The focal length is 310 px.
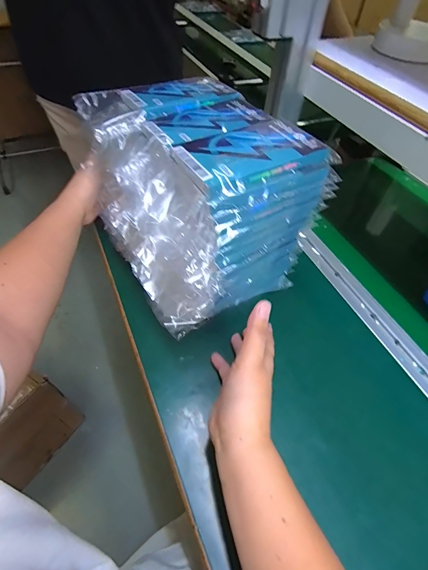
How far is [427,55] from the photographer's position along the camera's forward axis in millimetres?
426

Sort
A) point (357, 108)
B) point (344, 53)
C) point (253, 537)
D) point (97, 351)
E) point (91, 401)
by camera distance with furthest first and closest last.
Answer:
point (97, 351), point (91, 401), point (357, 108), point (344, 53), point (253, 537)

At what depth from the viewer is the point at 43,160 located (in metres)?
2.02

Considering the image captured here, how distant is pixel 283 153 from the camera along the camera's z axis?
11.61 inches

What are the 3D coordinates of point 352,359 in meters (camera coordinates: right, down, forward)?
(0.175, 0.094, 0.397)

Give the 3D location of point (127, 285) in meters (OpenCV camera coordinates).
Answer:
(-0.124, 0.000, 0.454)

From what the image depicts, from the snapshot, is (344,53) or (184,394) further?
(344,53)

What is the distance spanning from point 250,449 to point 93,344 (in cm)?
110.1

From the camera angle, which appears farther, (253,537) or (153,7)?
(153,7)

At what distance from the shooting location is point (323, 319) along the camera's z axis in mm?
431

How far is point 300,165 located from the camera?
295 mm

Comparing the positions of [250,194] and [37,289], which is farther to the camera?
[37,289]

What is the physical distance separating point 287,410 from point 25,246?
339 mm

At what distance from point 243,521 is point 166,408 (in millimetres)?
146

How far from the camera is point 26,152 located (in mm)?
1922

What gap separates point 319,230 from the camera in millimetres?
554

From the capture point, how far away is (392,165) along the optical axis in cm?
70.7

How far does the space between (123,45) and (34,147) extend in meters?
1.63

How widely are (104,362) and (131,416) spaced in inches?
9.97

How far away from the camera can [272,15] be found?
366 millimetres

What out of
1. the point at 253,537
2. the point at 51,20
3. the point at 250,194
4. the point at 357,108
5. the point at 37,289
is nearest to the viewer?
the point at 253,537

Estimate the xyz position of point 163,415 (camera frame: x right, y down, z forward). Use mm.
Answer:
(-56, 144, 347)

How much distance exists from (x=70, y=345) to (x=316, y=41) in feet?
3.96
